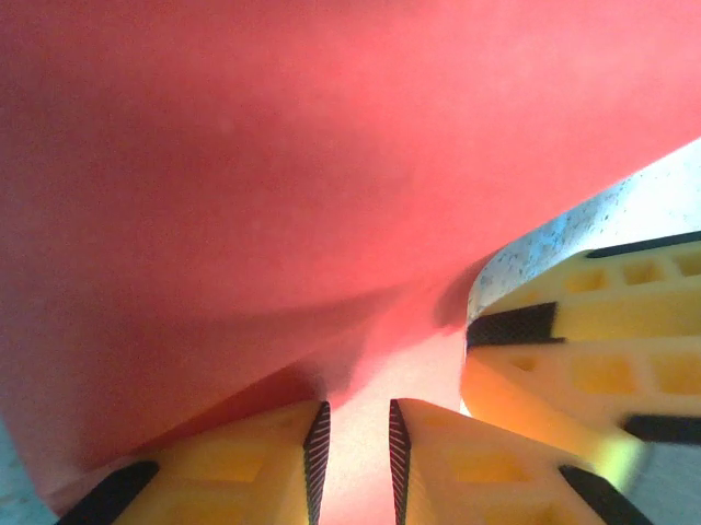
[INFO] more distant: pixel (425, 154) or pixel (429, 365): Pixel (429, 365)
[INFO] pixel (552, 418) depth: 7 cm
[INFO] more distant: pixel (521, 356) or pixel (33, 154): Pixel (521, 356)
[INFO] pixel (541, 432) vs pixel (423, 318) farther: Pixel (423, 318)
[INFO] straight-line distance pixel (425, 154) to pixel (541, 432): 6 cm
